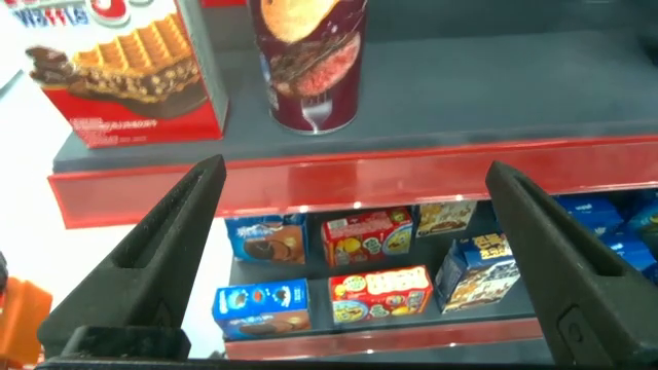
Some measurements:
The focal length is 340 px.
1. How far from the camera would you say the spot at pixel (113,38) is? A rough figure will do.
Around 17 centimeters.
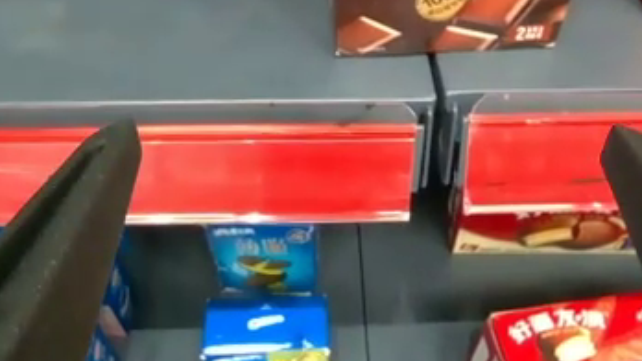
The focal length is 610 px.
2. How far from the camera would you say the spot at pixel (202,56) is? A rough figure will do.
Around 23 centimeters.
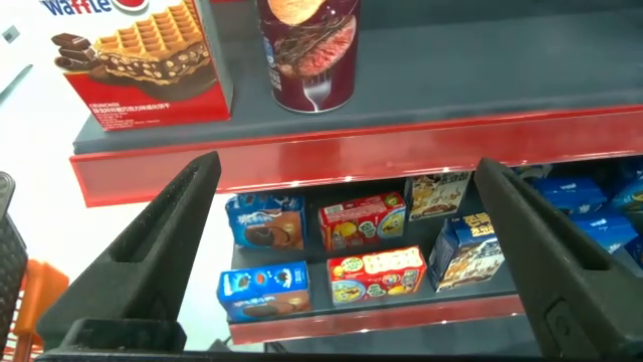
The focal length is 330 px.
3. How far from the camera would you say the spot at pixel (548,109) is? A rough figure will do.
Around 24 centimeters.
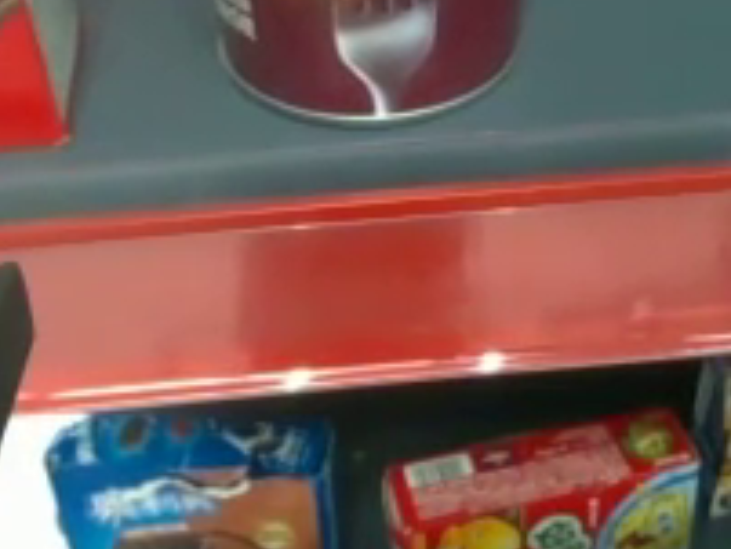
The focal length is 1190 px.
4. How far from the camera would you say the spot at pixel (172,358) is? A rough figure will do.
Around 24 centimeters.
